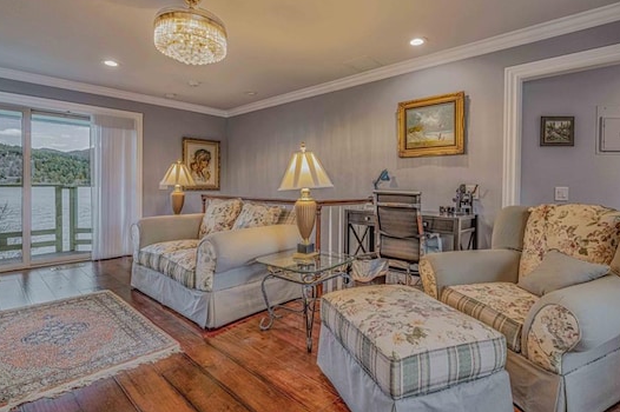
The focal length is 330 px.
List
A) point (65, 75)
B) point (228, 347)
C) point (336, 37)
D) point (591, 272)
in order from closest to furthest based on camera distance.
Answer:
point (591, 272) → point (228, 347) → point (336, 37) → point (65, 75)

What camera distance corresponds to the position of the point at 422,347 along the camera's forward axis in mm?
1322

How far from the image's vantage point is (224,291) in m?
2.61

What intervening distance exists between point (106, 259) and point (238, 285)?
3.05 meters

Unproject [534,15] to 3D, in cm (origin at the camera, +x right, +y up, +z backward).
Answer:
(174, 147, -245)

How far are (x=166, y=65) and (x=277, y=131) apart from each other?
1835mm

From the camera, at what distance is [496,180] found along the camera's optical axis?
9.75 feet

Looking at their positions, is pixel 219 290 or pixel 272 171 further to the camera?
pixel 272 171

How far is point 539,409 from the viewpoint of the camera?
150cm

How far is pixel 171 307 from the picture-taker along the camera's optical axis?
2940mm

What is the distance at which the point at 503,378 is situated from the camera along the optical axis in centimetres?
144

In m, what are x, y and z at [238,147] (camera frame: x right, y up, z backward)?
(-1.23, 1.02, -5.83)

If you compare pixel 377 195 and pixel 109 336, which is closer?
pixel 109 336

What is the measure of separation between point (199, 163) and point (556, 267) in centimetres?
520

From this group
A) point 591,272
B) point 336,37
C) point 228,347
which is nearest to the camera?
point 591,272

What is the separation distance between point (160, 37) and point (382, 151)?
2555 millimetres

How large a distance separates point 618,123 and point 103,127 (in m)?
6.01

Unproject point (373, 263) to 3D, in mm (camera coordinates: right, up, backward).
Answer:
(607, -540, -3182)

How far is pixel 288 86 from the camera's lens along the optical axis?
14.7 feet

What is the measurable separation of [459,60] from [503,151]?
1010 millimetres

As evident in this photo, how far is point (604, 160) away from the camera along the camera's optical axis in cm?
309

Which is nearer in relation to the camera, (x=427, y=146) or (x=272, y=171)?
(x=427, y=146)

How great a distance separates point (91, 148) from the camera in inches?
184
